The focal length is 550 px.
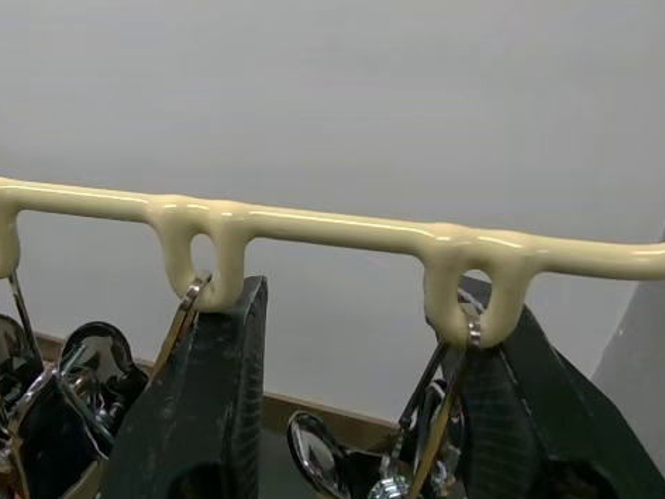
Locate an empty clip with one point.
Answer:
(392,491)

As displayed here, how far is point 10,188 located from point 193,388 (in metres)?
0.045

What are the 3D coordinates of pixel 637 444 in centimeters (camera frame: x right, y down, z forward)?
(3.6, 2.3, 6.7)

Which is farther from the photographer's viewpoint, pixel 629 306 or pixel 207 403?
pixel 629 306

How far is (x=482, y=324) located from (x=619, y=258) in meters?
0.019

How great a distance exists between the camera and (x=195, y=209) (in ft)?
0.255

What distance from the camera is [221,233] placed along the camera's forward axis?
0.077 meters

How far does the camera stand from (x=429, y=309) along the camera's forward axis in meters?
0.079

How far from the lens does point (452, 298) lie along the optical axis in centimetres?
7.7

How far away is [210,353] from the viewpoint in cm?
7.2

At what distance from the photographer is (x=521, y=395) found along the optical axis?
2.74 inches

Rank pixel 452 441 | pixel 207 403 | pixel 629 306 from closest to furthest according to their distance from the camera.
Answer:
pixel 207 403, pixel 452 441, pixel 629 306

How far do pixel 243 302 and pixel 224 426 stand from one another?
2.4 cm

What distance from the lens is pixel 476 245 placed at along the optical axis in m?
0.073

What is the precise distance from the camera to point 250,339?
79mm

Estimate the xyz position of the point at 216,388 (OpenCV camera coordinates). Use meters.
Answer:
(-0.014, 0.017, 0.067)

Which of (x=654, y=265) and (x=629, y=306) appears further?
(x=629, y=306)
